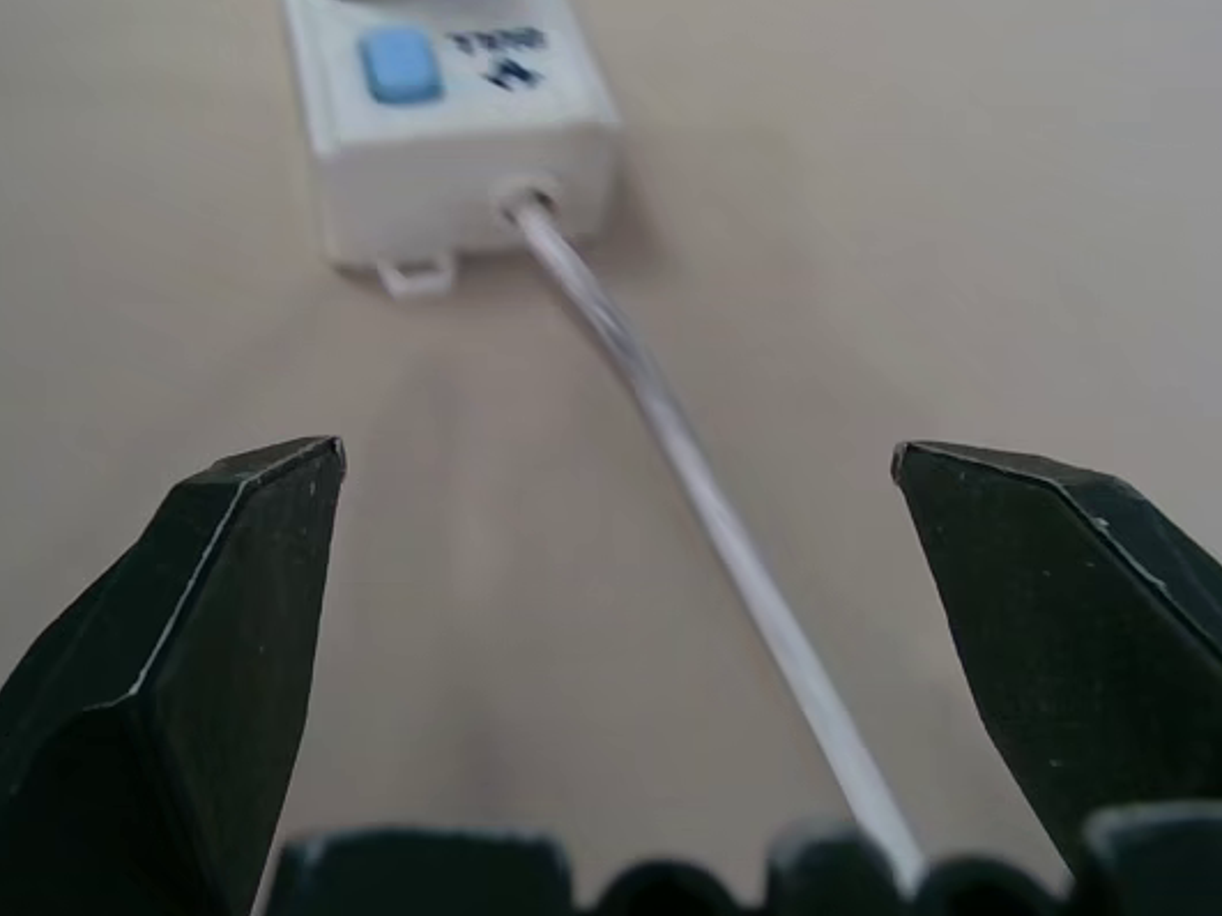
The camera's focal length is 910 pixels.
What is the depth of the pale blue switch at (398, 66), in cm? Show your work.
Actual size ≈ 1.4 cm
Edges: (367, 74), (434, 57)
Size in pixels = √((434 - 367)² + (74 - 57)²) = 69 px
Distance = focal length × actual size / size in pixels = 910 × 1.4 / 69 = 18.5 cm
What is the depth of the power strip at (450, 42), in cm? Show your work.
Actual size ≈ 5.9 cm
Edges: (297, 70), (574, 21)
Size in pixels = √((574 - 297)² + (70 - 21)²) = 281 px
Distance = focal length × actual size / size in pixels = 910 × 5.9 / 281 = 19.1 cm
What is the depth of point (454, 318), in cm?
18.7
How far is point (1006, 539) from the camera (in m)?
0.082
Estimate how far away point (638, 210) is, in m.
0.212
